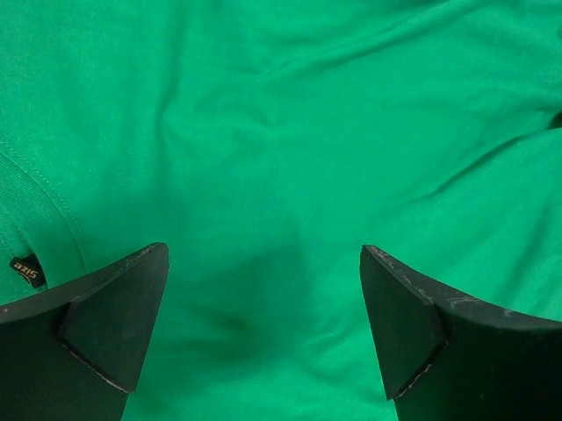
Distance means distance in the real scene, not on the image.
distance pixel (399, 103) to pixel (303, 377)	20.6 centimetres
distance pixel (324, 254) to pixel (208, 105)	12.2 centimetres
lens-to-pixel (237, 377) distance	22.2 centimetres
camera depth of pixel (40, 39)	16.2 centimetres
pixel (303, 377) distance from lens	24.2 centimetres
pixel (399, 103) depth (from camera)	24.5 centimetres
